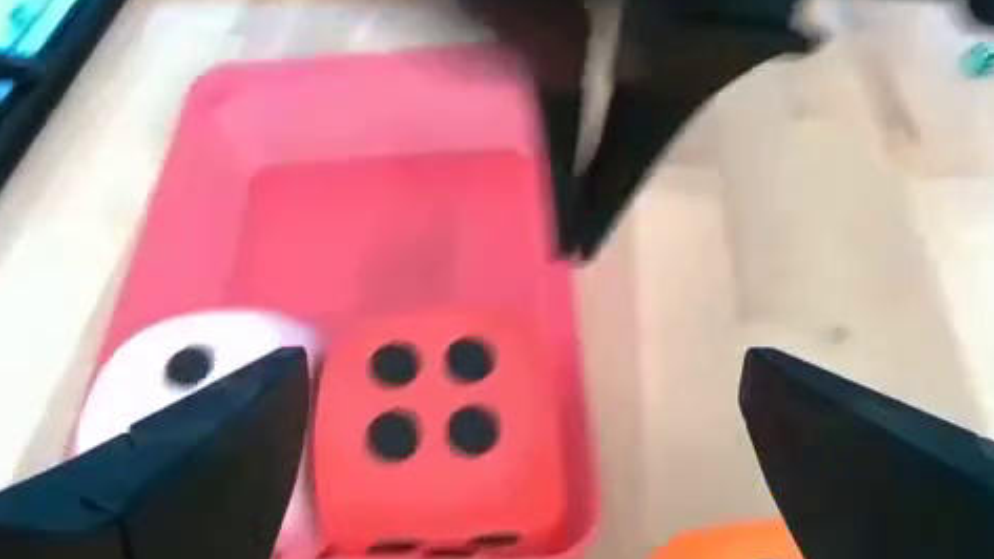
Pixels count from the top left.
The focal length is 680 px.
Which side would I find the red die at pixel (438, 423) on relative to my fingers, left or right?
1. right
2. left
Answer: 2
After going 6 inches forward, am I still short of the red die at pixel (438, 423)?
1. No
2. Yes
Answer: 1
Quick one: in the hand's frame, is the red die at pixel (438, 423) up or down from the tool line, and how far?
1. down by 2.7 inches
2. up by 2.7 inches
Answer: 1
